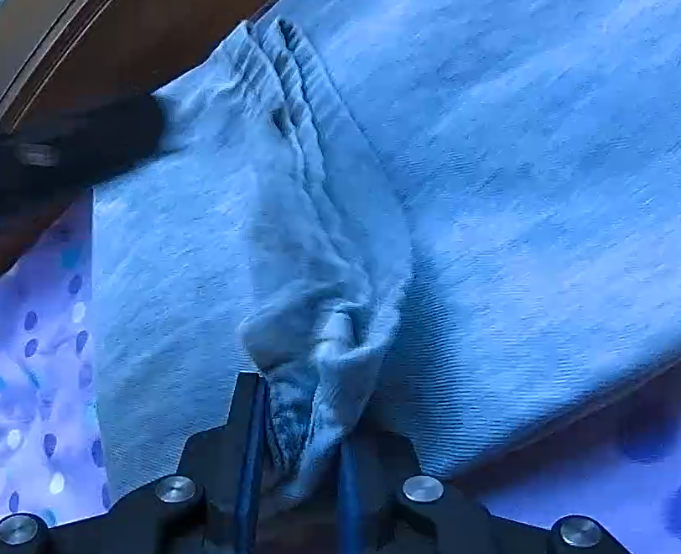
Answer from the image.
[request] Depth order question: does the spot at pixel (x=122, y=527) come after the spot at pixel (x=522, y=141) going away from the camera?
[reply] no
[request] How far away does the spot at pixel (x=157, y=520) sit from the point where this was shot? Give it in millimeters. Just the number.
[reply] 72
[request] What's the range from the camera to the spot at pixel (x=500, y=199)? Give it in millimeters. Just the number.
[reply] 143
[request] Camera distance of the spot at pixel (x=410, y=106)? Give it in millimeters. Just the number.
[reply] 171
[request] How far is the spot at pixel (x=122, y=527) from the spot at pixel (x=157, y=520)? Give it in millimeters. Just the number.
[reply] 6
